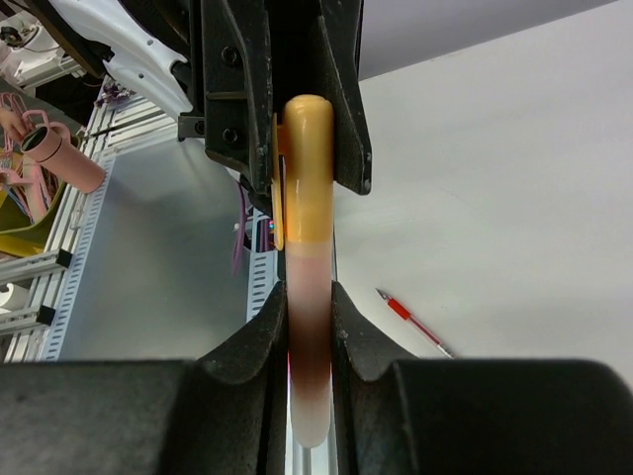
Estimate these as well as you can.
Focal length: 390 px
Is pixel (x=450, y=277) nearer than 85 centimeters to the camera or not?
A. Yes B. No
A.
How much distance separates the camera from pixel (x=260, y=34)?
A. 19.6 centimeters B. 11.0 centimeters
B.
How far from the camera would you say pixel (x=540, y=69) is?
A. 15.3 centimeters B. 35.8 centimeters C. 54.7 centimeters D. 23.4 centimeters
C.
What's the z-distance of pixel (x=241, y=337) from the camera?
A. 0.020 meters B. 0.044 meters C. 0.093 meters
C.
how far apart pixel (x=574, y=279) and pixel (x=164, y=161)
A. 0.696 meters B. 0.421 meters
A.
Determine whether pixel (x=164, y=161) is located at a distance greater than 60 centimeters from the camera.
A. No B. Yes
B.
